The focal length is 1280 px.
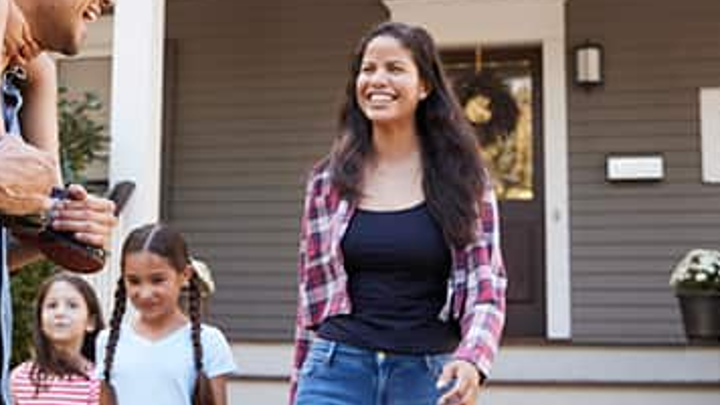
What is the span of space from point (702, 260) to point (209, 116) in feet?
12.7

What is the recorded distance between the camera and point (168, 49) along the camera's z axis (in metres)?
9.64

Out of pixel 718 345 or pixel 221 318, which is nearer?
pixel 718 345

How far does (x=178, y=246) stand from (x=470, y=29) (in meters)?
5.71

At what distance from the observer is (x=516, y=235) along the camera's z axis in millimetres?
9146

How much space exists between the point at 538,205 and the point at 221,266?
2.35 m

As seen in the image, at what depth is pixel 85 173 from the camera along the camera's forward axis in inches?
340

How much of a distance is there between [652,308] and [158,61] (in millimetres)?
3806

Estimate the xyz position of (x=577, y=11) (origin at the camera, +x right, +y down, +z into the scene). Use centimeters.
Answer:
(152, -134, 905)

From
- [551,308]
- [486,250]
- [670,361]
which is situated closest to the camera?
[486,250]

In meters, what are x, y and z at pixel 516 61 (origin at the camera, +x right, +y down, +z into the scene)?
(1.12, -1.01, 9.29)

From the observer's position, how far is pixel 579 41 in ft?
29.7

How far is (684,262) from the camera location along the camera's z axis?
24.7 ft

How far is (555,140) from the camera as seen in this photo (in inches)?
357

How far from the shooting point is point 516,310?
9078 mm

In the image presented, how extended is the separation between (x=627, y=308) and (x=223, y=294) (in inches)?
113

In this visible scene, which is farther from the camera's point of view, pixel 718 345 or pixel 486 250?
pixel 718 345

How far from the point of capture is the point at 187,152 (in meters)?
9.59

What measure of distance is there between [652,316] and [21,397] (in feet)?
19.2

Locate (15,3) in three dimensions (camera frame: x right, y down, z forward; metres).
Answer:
(-0.45, -0.26, 1.64)

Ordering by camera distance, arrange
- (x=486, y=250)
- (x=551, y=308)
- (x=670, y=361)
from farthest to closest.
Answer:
1. (x=551, y=308)
2. (x=670, y=361)
3. (x=486, y=250)

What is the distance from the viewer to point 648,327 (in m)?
8.88

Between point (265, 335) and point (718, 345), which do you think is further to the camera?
point (265, 335)
